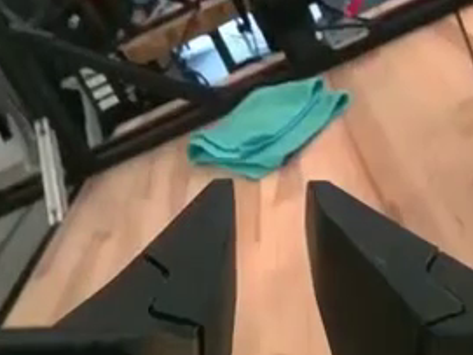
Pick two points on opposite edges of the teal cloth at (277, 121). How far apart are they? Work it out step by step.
Real size ≈ 16.3 cm
Edges: (215, 165), (328, 86)
Size in the image = √((328 - 215)² + (165 - 86)²) = 138 px
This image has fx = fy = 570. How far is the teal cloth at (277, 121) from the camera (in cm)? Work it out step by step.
Distance from the camera = focal length · real size / size in the image = 570 · 16.3 / 138 = 67.3 cm
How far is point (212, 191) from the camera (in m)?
0.10
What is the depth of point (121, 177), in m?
0.77
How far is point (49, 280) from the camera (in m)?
0.58
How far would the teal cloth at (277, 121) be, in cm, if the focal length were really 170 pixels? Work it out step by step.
Distance from the camera = focal length · real size / size in the image = 170 · 16.3 / 138 = 20.1 cm
